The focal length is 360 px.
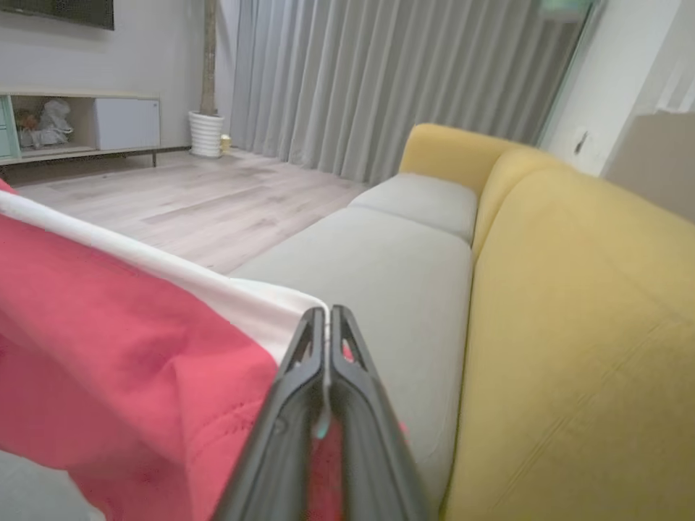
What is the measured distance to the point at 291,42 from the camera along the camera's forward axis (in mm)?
3508

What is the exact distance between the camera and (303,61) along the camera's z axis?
11.596ft

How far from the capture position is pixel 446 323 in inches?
31.53

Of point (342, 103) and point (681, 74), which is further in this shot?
point (342, 103)

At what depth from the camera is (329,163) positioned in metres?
3.780

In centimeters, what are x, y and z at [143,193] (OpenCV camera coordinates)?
(-125.8, -41.5, 215.1)

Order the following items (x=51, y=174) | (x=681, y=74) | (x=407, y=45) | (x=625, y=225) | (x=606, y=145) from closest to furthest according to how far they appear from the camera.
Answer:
1. (x=625, y=225)
2. (x=681, y=74)
3. (x=606, y=145)
4. (x=51, y=174)
5. (x=407, y=45)

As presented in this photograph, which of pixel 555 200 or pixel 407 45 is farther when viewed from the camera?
pixel 407 45

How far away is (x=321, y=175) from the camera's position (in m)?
3.661

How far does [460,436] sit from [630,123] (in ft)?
4.512

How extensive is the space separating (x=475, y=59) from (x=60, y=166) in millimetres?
3275

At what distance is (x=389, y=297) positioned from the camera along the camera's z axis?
81.6cm

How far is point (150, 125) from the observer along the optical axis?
2.529 m

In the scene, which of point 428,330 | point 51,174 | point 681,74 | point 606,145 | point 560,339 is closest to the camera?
point 560,339

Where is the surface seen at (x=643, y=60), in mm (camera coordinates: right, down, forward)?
(1076, -727, 1369)

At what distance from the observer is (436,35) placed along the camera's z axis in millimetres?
3165

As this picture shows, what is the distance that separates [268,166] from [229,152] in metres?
0.561

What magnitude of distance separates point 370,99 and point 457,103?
77.7 centimetres

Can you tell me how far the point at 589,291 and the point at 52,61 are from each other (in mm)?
2993

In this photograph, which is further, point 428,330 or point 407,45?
point 407,45

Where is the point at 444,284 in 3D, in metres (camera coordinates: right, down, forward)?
(0.261, 0.065, 0.979)

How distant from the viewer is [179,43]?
9.786ft

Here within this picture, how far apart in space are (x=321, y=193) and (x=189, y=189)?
106.4cm
